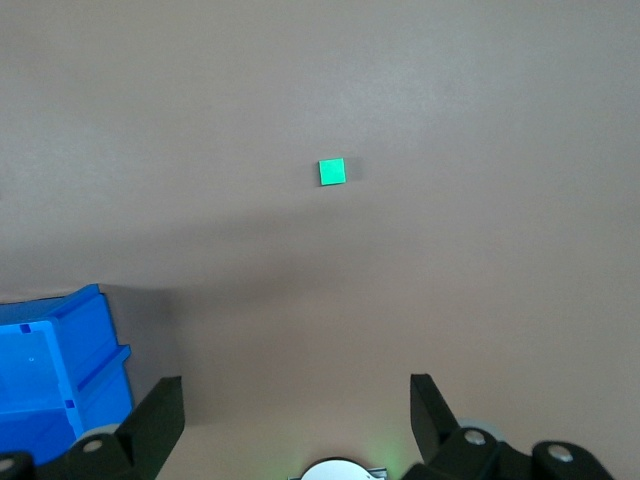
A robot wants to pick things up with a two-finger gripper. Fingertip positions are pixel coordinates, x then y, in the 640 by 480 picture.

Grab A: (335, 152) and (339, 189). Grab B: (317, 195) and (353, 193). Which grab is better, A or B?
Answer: A

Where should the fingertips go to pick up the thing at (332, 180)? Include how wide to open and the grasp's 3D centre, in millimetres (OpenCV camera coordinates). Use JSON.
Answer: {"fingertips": [[314, 173], [351, 169]], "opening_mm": 55, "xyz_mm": [16, -105, 582]}

